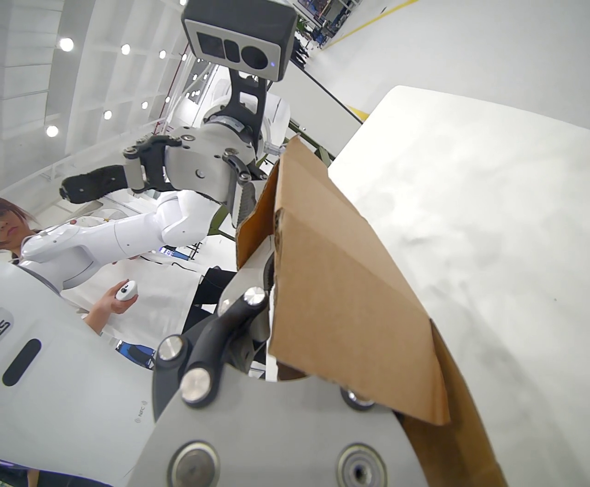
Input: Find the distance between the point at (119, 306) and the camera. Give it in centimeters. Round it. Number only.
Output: 72
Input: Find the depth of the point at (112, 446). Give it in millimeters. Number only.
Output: 322
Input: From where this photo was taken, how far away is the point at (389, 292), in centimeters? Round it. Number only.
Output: 8
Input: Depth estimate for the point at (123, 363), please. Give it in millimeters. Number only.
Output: 420
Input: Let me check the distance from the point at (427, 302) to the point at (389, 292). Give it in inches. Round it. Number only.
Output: 8
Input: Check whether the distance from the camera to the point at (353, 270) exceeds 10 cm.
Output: Nope
